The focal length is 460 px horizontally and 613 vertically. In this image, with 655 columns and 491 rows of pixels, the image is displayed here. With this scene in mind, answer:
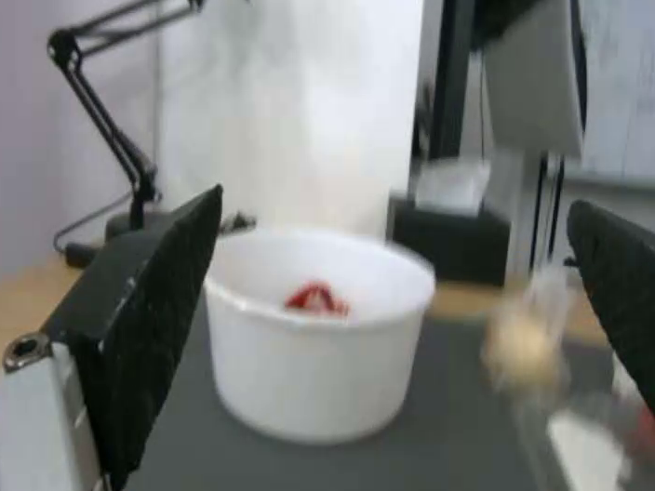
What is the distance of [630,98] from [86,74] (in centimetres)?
310.3

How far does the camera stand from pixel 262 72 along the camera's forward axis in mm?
939

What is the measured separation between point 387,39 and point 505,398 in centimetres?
59.4

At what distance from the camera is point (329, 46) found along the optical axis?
90.0cm

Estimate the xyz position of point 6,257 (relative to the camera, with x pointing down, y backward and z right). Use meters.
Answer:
(0.019, -1.088, -0.736)

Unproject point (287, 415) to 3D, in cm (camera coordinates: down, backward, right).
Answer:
(10.2, -37.1, -3.2)

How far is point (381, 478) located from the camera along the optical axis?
0.347 m

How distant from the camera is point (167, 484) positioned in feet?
1.063

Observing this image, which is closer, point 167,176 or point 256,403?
point 256,403

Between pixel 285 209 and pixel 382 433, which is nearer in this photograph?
pixel 382 433

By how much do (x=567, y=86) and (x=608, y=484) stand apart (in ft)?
5.482

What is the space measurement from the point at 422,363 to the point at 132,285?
45.7 centimetres

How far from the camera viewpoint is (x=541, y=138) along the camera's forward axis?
1932 mm

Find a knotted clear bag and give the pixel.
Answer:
(523, 349)

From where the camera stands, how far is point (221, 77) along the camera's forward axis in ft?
3.148

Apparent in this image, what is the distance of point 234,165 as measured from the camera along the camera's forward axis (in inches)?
38.64

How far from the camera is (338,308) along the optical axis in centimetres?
52.5

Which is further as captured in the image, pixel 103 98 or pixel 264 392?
pixel 103 98
